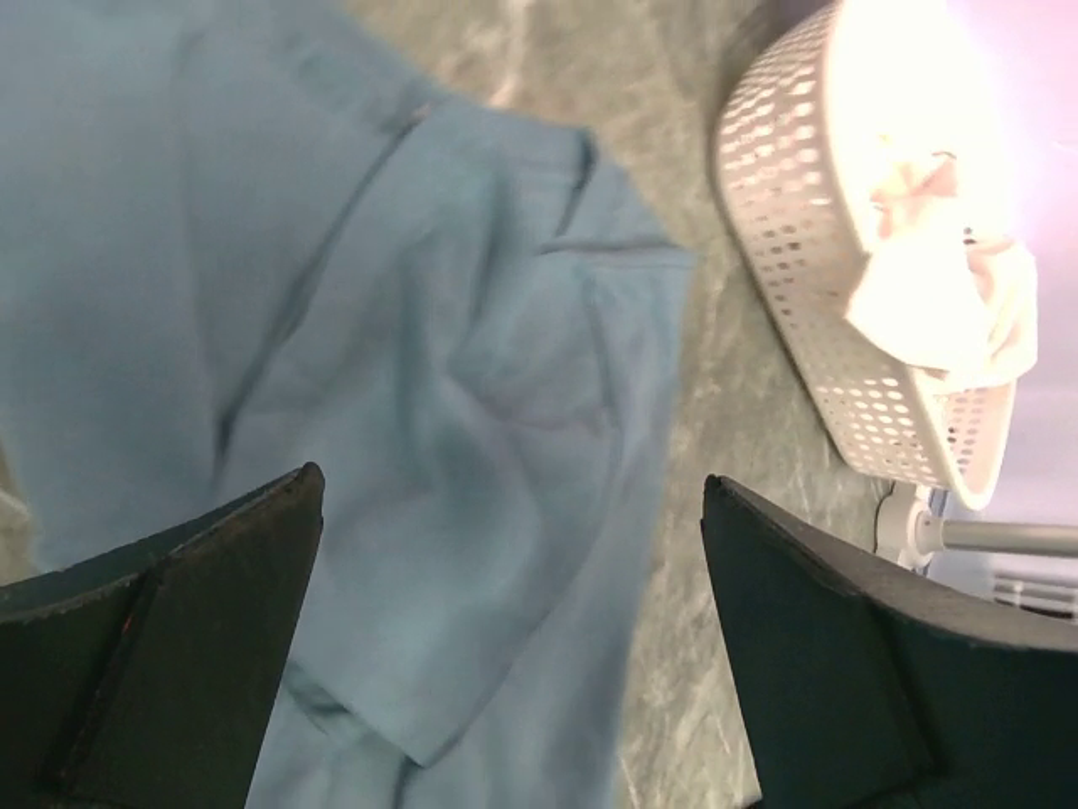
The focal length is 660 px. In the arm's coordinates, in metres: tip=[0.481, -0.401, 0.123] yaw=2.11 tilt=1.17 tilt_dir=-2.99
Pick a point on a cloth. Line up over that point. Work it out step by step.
Cloth: at (282, 253)
Going straight down, the gripper lands at: (320, 488)
Error right in the image ≈ -0.021 m
Error up in the image ≈ 0.076 m
Image right, in the arm's axes = (cos(yaw), sin(yaw)) = (cos(2.11), sin(2.11)) = (-0.513, 0.858)
Image up, in the arm's axes = (-sin(yaw), cos(yaw)) = (-0.858, -0.513)
Move = error right × image right + error up × image up = -0.021 × (-0.513, 0.858) + 0.076 × (-0.858, -0.513) = (-0.054, -0.057) m
New position = tip + move = (0.481, -0.401) + (-0.054, -0.057) = (0.427, -0.458) m
Distance to move = √((-0.054)² + (-0.057)²) = 0.079 m
Lined up before moving (within 0.02 m)? 0.079 ≥ 0.02, so no
